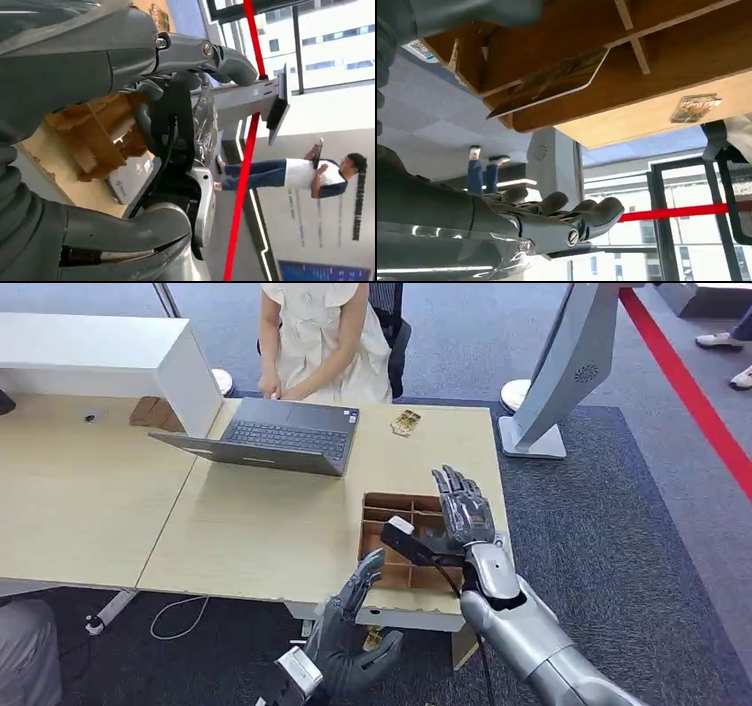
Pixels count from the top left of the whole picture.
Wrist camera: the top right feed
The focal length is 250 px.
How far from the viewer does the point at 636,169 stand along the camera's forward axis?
318.3 cm

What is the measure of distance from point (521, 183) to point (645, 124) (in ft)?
8.925

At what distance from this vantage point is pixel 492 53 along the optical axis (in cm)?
17.6

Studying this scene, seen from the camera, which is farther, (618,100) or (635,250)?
(635,250)

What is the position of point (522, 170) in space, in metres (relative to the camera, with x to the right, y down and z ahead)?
(-0.525, 0.377, 3.144)

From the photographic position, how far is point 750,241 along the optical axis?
953 mm

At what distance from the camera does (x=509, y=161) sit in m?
3.045

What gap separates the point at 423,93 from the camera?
1742mm

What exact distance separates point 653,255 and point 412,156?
10.544ft

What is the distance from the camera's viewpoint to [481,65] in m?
0.175

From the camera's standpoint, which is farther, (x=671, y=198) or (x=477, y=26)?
(x=671, y=198)

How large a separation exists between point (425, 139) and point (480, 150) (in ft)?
1.835

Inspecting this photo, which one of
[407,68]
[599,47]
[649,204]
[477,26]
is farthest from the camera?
[649,204]

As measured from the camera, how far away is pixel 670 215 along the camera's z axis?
4.313 ft

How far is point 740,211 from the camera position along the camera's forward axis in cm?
99.4

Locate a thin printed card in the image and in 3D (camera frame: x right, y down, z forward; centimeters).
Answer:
[551,82], at (-0.7, -2.8, 12.3)

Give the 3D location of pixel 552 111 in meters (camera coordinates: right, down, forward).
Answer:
(-0.009, -0.020, 0.172)

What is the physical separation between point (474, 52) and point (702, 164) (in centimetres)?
347.8
